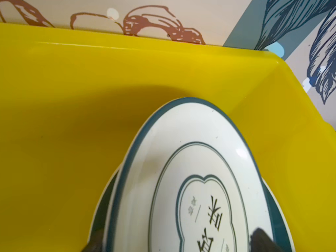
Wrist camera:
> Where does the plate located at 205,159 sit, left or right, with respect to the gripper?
From what I can see, right.
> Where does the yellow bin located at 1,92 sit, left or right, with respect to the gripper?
From what I can see, left.
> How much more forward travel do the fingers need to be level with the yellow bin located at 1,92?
Around 6.2 centimetres to go.
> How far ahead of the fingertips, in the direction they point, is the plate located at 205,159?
Roughly 5.5 centimetres.
